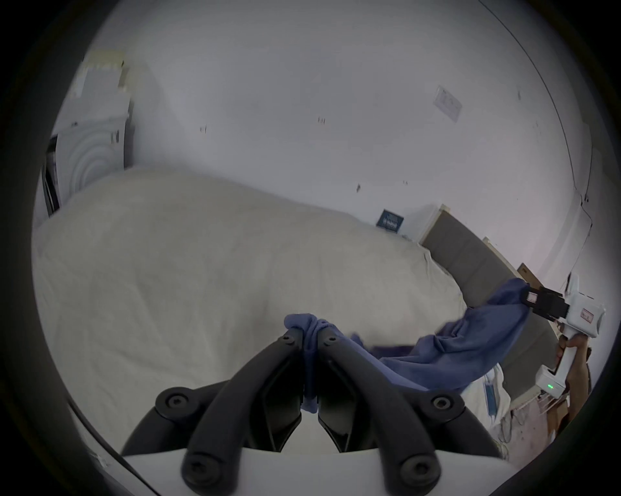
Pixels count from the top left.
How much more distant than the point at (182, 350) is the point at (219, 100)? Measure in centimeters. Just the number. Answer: 45.6
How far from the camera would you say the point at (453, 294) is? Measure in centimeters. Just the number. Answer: 70.1
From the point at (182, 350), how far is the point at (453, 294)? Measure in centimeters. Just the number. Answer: 103.5
